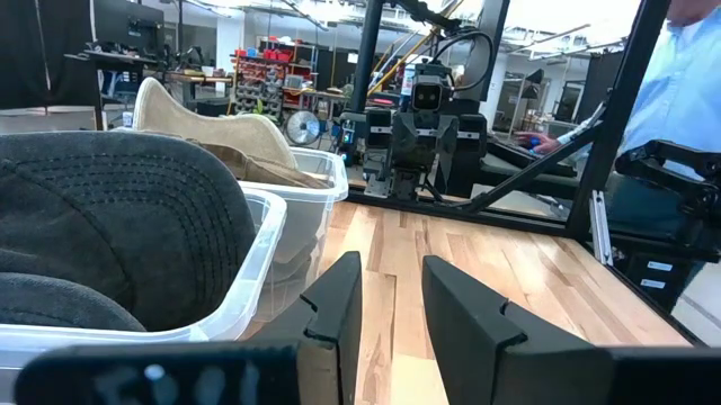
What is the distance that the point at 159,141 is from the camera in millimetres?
207

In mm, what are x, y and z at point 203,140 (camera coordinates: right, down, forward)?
(-173, -71, 392)

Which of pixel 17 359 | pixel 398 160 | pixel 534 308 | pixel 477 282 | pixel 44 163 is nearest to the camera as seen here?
pixel 477 282

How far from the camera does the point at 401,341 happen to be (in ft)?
1.19

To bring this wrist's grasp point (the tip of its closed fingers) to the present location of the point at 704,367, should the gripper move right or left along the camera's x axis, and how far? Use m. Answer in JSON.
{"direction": "right", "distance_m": 0.025}

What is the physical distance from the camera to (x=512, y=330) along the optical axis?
0.06 m

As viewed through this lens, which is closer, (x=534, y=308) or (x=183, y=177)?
(x=183, y=177)

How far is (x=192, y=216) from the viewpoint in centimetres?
21.4

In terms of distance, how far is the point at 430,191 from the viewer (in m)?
0.74

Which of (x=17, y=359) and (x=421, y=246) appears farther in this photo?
(x=421, y=246)

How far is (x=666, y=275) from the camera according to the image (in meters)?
0.60

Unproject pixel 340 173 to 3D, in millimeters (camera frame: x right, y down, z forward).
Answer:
(-24, -33, 375)

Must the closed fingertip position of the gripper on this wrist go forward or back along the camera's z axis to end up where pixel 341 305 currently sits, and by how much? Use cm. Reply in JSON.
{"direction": "back", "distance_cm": 3.7}

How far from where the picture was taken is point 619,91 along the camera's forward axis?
65.1 cm

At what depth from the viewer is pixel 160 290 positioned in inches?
8.31

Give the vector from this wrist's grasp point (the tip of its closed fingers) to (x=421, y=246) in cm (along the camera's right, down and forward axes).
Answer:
(8.1, 4.5, 46.1)

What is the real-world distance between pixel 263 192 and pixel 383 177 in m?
0.47

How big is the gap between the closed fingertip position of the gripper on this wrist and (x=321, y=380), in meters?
0.06

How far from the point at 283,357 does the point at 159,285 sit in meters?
0.21

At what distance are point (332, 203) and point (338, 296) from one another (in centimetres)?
24.3

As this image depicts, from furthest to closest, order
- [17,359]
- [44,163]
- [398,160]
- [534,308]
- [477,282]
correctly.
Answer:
[398,160], [534,308], [44,163], [17,359], [477,282]

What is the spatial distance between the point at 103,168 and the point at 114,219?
0.03 m

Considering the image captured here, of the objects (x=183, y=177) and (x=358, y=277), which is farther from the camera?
(x=183, y=177)

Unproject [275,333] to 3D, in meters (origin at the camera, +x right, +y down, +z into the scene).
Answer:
(-0.015, 0.022, 0.062)

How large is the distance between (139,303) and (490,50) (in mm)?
1006

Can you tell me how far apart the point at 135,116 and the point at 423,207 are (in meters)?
0.51

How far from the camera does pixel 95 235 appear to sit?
0.19 meters
